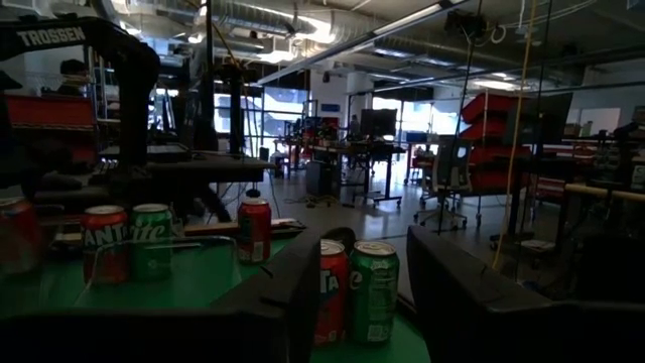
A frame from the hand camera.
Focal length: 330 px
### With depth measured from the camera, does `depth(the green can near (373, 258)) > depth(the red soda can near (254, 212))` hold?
no

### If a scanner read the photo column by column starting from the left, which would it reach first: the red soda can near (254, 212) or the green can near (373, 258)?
the red soda can

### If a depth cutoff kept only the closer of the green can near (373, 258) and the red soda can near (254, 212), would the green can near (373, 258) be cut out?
no

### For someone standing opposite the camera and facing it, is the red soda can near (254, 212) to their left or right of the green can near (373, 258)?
right

